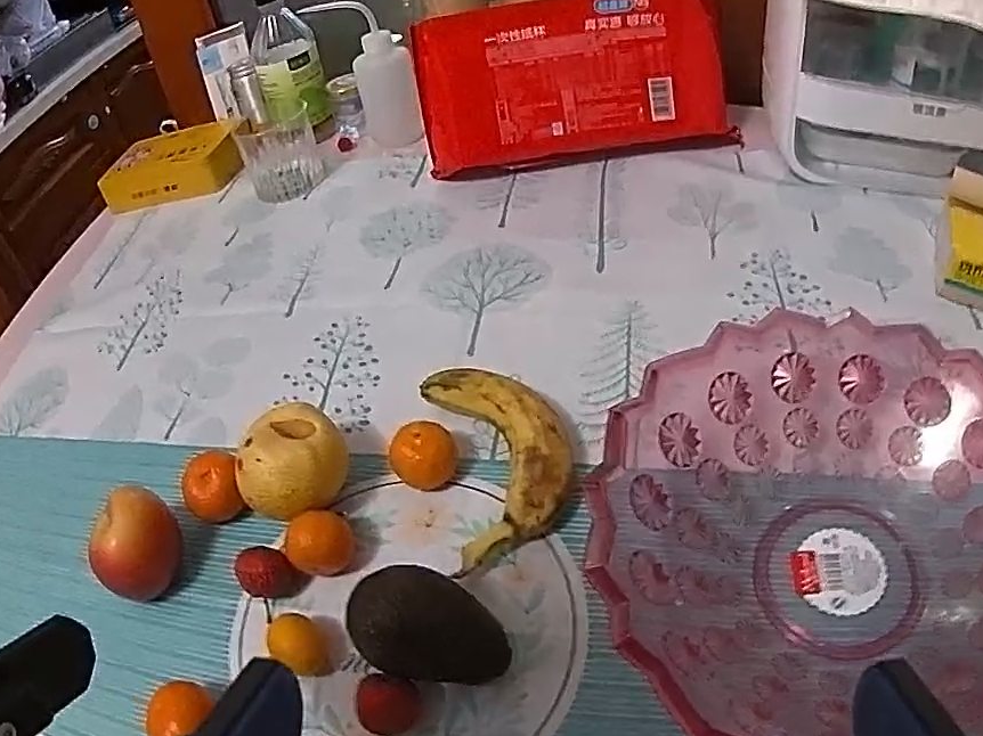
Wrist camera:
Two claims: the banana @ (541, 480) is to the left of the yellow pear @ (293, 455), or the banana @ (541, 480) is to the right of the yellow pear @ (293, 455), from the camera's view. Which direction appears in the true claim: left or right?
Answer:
right
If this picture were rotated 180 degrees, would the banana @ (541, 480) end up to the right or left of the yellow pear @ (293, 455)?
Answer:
left
